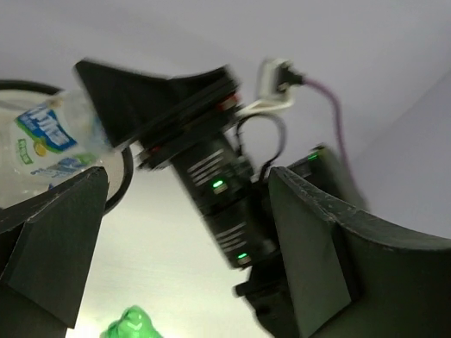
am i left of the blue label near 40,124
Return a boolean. false
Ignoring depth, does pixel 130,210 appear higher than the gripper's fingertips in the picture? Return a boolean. False.
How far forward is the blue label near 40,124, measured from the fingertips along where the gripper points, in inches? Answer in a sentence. In the gripper's forward direction, the gap from the tips to the blue label near 40,124 measures 4.4 inches.
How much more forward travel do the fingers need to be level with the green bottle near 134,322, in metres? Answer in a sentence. The forward offset of the green bottle near 134,322 from the gripper's fingertips along the tool axis is 0.005 metres.
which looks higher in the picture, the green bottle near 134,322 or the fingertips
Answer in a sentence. The fingertips are higher in the picture.
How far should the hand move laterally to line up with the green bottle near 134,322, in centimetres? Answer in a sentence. The arm's lateral step to align the jaws with the green bottle near 134,322 is 8.0 centimetres left.
